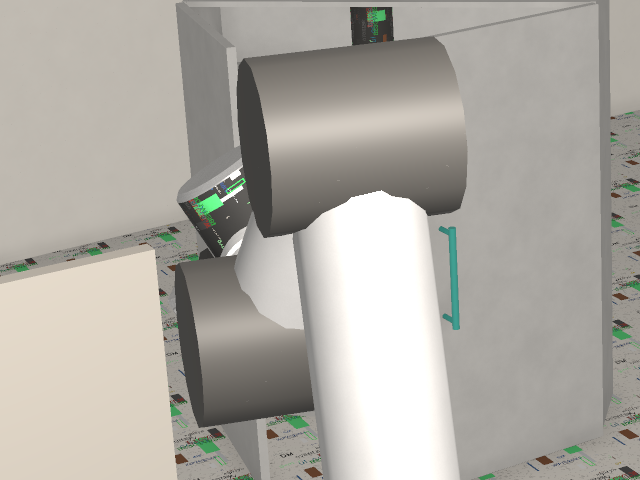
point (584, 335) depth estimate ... 293 cm
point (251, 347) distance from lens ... 102 cm
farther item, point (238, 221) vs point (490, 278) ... point (490, 278)
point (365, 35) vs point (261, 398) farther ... point (365, 35)
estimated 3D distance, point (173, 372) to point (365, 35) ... 76 cm
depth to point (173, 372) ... 335 cm
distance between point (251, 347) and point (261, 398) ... 3 cm
